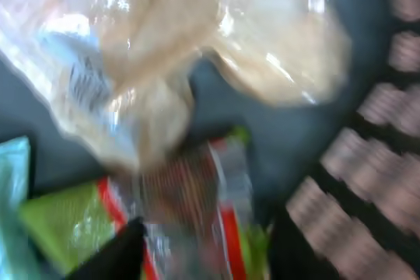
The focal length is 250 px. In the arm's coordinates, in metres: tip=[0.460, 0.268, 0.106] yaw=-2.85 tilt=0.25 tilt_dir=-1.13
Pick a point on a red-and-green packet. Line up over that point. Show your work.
Red-and-green packet: pixel (214, 195)
Spot straight below the gripper: (205, 176)
Gap right in the picture: about 0.006 m
Gap up in the picture: about -0.010 m
Picture right, in the arm's axes = (cos(yaw), sin(yaw)) = (cos(-2.85), sin(-2.85)) = (-0.958, -0.287)
Picture up, in the arm's axes = (-sin(yaw), cos(yaw)) = (0.287, -0.958)
Move = gap right * picture right + gap up * picture up = 0.006 * (-0.958, -0.287) + (-0.010) * (0.287, -0.958) = (-0.009, 0.008) m
New position = tip + move = (0.460, 0.268) + (-0.009, 0.008) = (0.451, 0.276) m
Distance to move = sqrt((-0.009)^2 + 0.008^2) = 0.012 m
Lined up to begin with (within 0.02 m)? 0.012 < 0.02, so yes
